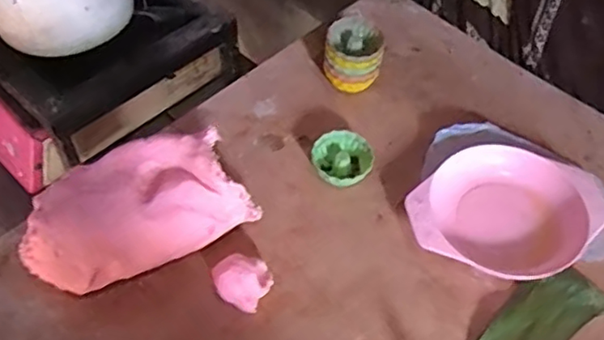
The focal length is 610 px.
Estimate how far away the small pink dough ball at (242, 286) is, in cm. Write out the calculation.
Edges: (216, 264), (266, 294)
True size ~ 5.1 cm
Size in the image = sqrt((266 - 216)**2 + (294 - 264)**2) = 58 px
Depth = focal length * true size / size in the image = 610 * 5.1 / 58 = 53.6 cm
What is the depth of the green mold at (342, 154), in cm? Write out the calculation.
Edges: (310, 158), (374, 158)
True size ~ 6.6 cm
Size in the image = 374 - 310 = 64 px
Depth = focal length * true size / size in the image = 610 * 6.6 / 64 = 62.9 cm
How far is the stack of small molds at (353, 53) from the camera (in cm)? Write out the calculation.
Edges: (354, 14), (354, 93)
True size ~ 9.1 cm
Size in the image = 93 - 14 = 79 px
Depth = focal length * true size / size in the image = 610 * 9.1 / 79 = 70.3 cm
